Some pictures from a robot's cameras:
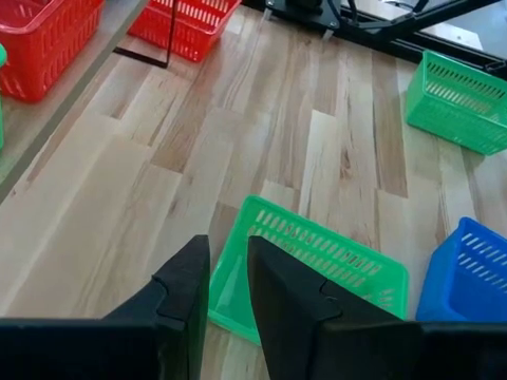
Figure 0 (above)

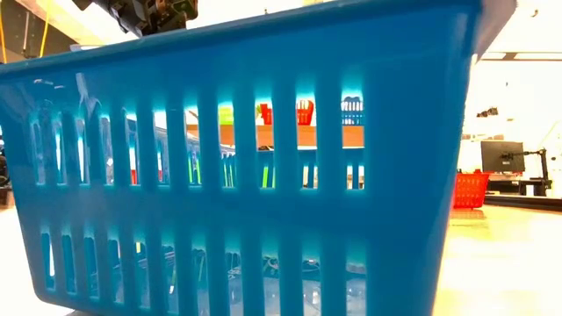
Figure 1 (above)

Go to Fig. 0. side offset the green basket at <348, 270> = right 12.7 cm
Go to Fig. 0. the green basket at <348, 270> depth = 32.4 cm
